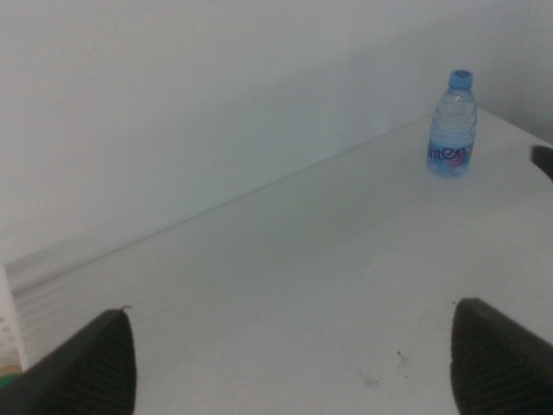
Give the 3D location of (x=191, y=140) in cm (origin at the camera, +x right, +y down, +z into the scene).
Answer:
(-11.9, -9.5, 73.2)

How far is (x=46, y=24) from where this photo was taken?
21.78 inches

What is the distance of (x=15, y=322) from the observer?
0.50 metres

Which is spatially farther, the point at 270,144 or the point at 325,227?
the point at 270,144

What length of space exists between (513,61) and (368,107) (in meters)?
0.35

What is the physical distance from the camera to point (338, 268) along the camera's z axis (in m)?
0.68

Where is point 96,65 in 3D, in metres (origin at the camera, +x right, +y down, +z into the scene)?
(-0.208, -0.164, 0.605)

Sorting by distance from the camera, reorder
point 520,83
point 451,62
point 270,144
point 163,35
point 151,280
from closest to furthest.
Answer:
1. point 163,35
2. point 151,280
3. point 270,144
4. point 451,62
5. point 520,83

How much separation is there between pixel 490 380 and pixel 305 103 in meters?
0.73

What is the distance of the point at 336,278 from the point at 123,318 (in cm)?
57.1

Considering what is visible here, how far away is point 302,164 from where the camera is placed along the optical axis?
877 millimetres

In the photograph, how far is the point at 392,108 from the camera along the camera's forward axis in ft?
3.01

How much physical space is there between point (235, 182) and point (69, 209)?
249 millimetres

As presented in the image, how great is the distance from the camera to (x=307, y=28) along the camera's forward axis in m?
0.73

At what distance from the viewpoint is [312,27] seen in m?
0.73

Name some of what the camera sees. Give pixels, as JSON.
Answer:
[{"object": "water bottle", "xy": [452, 125]}]

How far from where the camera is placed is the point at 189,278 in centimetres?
69.4
